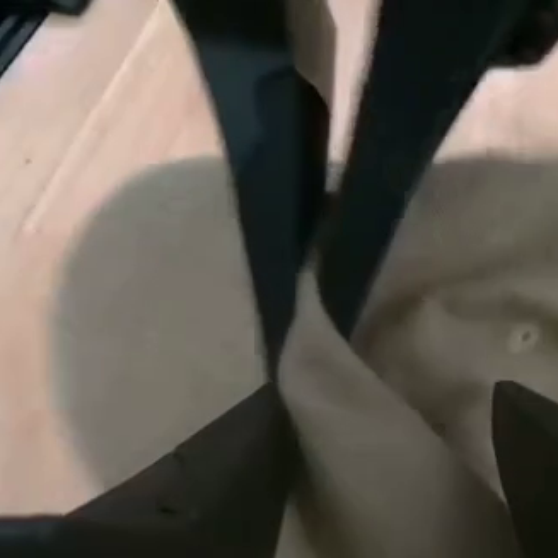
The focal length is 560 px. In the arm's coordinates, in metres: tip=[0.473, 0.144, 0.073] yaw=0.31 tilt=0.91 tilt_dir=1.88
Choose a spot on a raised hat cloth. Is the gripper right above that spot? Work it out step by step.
Raised hat cloth: at (367, 495)
Spot straight below the gripper: (378, 499)
Gap right in the image ≈ -0.007 m
Gap up in the image ≈ -0.020 m
Image right, in the arm's axes = (cos(yaw), sin(yaw)) = (cos(0.31), sin(0.31)) = (0.952, 0.305)
Image up, in the arm's axes = (-sin(yaw), cos(yaw)) = (-0.305, 0.952)
Move = gap right × image right + gap up × image up = -0.007 × (0.952, 0.305) + (-0.020) × (-0.305, 0.952) = (-0.001, -0.021) m
Goal = tip + move = (0.473, 0.144) + (-0.001, -0.021) = (0.472, 0.123) m
Length of the move = √((-0.001)² + (-0.021)²) = 0.021 m
Lined up (within 0.02 m)? 0.021 ≥ 0.02, so no
